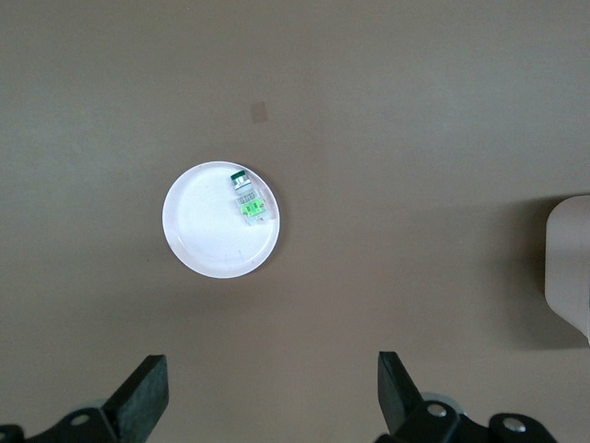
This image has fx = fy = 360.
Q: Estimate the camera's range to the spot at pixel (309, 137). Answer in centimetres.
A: The range from the camera to the spot at pixel (309, 137) is 55.2cm.
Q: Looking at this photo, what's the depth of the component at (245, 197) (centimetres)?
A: The distance between the lens and the component at (245, 197) is 54.4cm.
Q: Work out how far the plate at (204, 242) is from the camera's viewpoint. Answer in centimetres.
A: In camera coordinates, the plate at (204, 242) has a depth of 58.0cm.
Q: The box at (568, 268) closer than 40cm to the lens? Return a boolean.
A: false
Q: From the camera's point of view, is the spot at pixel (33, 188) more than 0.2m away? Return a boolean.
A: true
